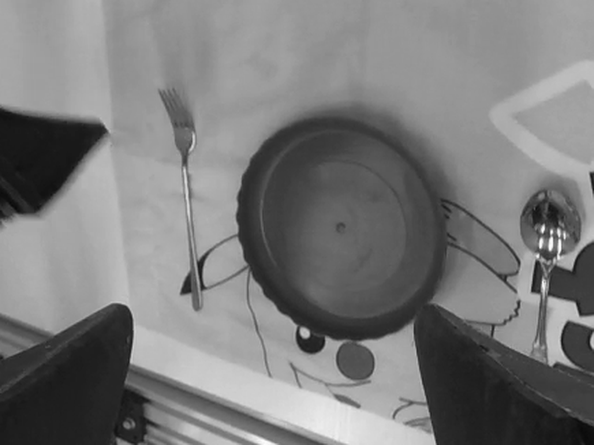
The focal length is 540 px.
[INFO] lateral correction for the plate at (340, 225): 4.7 cm to the right
